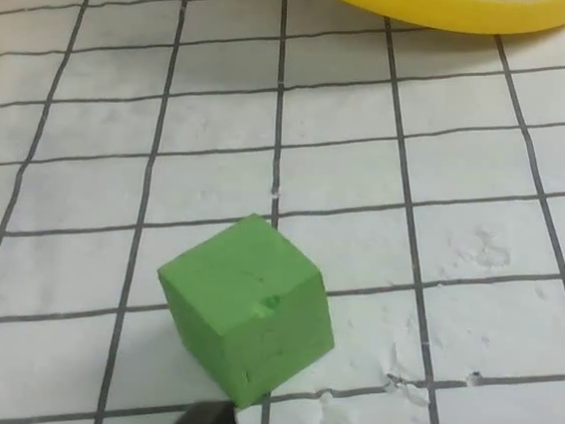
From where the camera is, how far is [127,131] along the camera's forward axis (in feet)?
1.226

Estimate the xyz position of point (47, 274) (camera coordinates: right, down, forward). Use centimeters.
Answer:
(-7.9, 2.1, 31.8)

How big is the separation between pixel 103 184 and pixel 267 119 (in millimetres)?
69

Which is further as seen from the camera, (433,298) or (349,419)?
(433,298)

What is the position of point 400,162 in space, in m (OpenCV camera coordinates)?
(0.044, -0.019, 0.338)

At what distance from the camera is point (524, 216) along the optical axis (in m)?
0.307

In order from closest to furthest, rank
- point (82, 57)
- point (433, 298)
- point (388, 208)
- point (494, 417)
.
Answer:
point (494, 417), point (433, 298), point (388, 208), point (82, 57)

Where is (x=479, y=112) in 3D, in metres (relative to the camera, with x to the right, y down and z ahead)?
(0.078, -0.040, 0.354)

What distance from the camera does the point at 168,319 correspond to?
11.64 inches

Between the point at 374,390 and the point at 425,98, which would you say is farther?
the point at 425,98

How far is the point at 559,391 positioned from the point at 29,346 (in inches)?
6.47

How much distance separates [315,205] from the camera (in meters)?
0.327

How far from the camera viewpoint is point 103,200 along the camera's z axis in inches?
13.54

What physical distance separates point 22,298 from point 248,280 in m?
0.096

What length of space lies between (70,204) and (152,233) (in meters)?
0.038

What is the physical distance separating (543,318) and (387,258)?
5.6 centimetres

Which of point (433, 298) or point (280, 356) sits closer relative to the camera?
point (280, 356)

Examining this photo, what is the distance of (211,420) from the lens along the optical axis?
108 millimetres

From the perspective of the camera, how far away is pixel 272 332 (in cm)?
25.3

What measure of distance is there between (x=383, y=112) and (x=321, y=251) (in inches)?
3.17

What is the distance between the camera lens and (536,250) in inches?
11.63

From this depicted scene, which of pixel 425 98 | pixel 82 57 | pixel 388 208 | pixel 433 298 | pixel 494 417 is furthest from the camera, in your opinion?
pixel 82 57

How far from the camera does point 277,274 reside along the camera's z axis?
10.03 inches
